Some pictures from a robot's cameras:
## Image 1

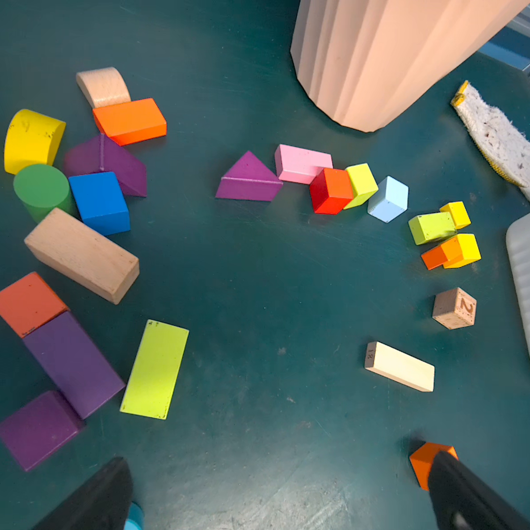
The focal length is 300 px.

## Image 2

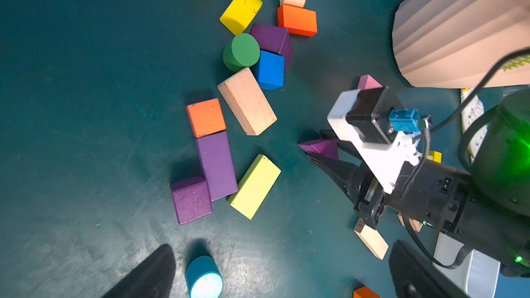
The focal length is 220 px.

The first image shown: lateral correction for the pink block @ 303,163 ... Right
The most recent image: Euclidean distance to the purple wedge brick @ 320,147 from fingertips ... 18.0cm
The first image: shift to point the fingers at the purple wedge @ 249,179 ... Left: 2.4cm, up: 5.2cm
